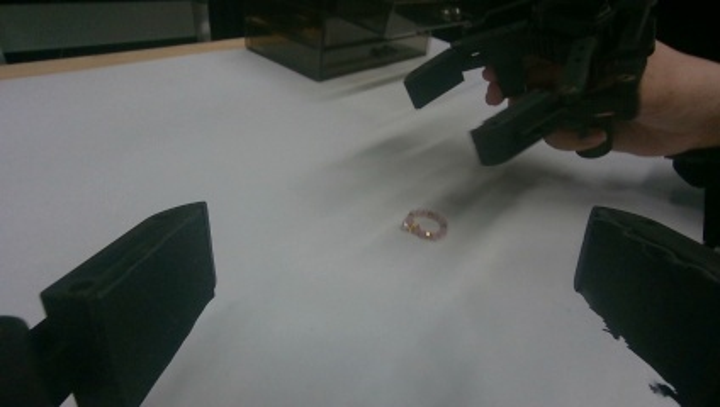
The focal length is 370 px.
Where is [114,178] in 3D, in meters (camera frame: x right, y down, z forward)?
(-0.155, -0.016, 0.232)

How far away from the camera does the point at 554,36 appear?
0.211 meters

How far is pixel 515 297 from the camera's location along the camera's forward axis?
19.9 centimetres

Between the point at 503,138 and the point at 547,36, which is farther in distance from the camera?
the point at 547,36

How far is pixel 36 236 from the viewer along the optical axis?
18.7 centimetres

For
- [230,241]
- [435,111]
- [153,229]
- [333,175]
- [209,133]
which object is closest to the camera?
[153,229]

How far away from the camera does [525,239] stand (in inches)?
9.39

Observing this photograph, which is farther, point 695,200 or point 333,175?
point 695,200

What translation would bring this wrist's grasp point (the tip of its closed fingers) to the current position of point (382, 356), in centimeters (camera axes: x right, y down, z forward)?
(0.0, 6.0, 4.7)

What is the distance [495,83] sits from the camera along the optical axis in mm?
264

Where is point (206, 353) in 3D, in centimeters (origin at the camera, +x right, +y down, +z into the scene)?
(-6.4, 6.2, 15.1)

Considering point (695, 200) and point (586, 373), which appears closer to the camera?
point (586, 373)

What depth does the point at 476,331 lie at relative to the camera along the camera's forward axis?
0.583 feet

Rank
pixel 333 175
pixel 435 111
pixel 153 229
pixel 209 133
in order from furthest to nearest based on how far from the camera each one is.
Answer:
pixel 435 111 → pixel 209 133 → pixel 333 175 → pixel 153 229

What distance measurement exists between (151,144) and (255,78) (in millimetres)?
160

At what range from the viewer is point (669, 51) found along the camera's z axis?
22.3cm

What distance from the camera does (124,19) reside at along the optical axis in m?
1.512

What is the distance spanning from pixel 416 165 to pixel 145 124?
217 mm

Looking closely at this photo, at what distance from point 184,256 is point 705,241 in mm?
349

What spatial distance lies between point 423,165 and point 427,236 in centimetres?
8.6

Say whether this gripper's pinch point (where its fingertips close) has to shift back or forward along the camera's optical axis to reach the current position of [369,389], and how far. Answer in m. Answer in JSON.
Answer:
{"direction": "forward", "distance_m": 0.035}

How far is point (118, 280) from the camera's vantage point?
5.5 centimetres

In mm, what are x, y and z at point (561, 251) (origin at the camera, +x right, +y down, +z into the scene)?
(128, 31, 234)

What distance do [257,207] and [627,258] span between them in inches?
7.67

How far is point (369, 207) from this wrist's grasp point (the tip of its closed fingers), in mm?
131

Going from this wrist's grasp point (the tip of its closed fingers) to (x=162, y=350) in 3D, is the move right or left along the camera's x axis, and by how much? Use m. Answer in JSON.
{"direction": "left", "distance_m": 0.045}

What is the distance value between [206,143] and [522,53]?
0.231 metres
